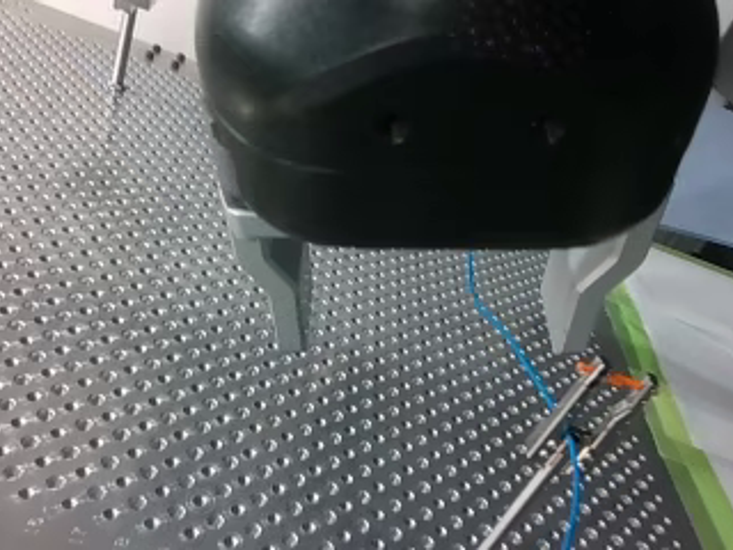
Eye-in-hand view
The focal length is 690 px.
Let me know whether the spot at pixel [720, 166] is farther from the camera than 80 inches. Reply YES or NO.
NO
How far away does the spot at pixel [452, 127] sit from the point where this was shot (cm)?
Close to 8.8 centimetres.
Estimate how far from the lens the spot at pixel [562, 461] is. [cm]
Depth: 32.9 centimetres.
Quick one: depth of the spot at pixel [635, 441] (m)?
Maybe 0.556 metres.
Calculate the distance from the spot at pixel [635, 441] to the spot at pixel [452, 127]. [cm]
Somewhere around 53.4 centimetres.
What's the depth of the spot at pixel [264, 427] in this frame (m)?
About 0.421 metres from the camera.
